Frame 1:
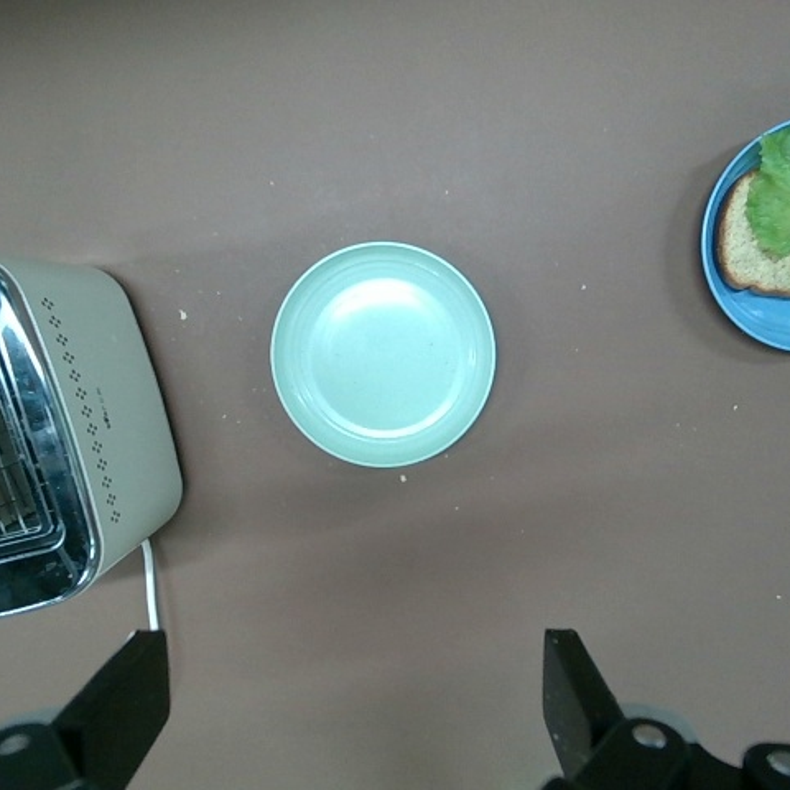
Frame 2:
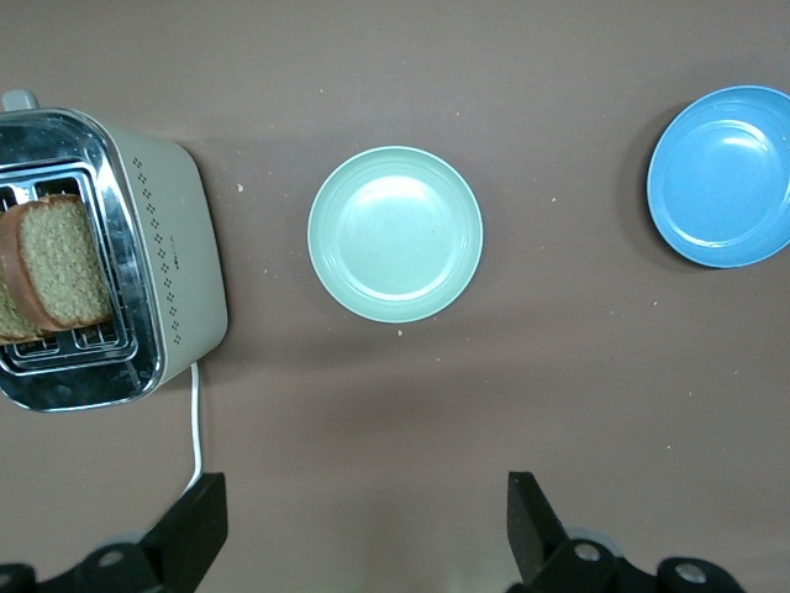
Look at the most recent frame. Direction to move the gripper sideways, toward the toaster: left.
